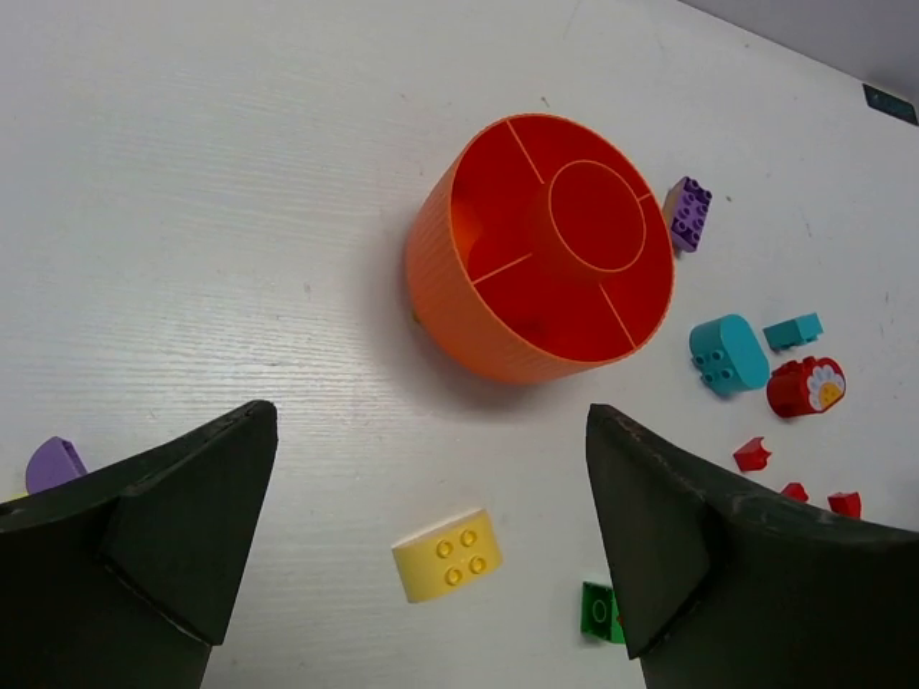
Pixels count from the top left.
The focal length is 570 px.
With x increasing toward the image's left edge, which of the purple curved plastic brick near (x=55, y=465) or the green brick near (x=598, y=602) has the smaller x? the green brick
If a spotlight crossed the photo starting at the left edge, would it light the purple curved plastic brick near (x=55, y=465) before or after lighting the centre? before
